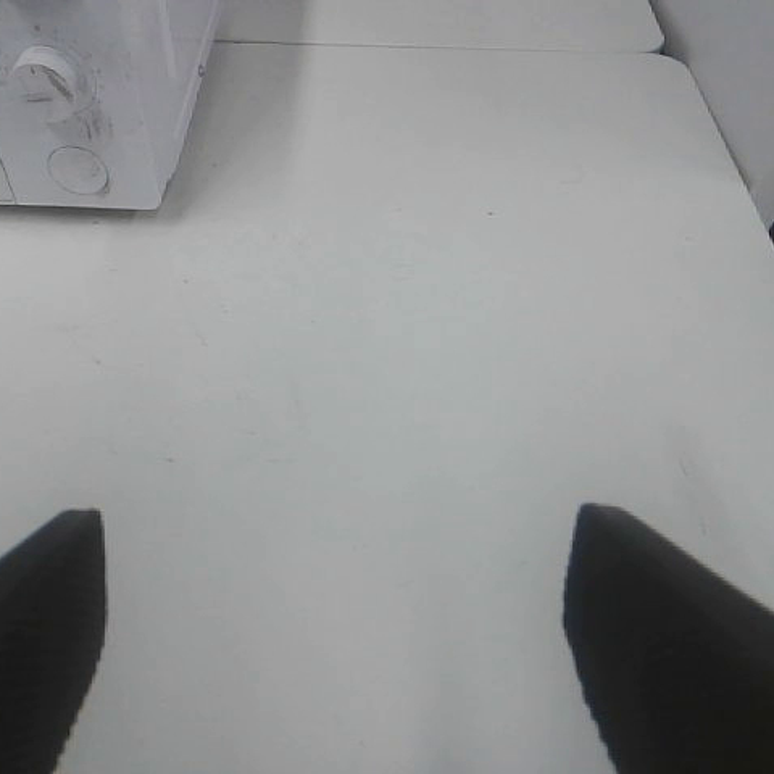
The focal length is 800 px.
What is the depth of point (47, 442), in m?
0.423
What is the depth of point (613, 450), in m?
0.422
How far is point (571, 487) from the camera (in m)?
0.407
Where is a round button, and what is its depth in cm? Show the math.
Position in the image: (76, 170)
Opposite edges: (49, 170), (107, 170)
Span in the image = 107 − 49 = 58 px
Real span ≈ 3.6 cm
Distance = focal length × real span / span in the image = 800 × 3.6 / 58 = 49.7 cm
